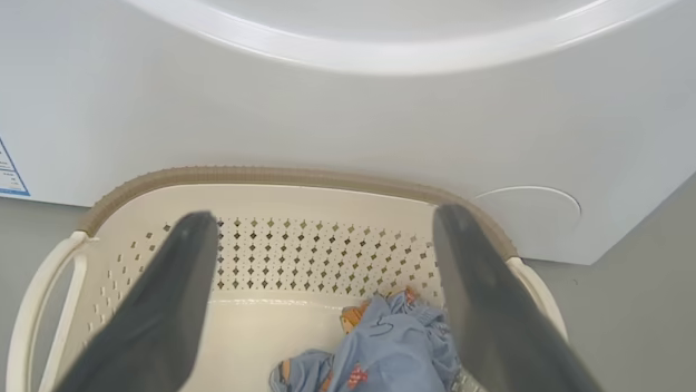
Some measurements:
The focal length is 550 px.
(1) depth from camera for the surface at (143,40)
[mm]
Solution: Close to 297 mm.
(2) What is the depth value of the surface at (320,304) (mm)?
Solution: That's 463 mm.
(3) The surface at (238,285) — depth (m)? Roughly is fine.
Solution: Somewhere near 0.44 m.
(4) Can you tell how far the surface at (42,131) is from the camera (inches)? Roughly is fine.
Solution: The depth is 14 in.
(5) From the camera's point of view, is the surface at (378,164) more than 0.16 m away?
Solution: Yes.
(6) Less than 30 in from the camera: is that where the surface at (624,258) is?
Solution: Yes.
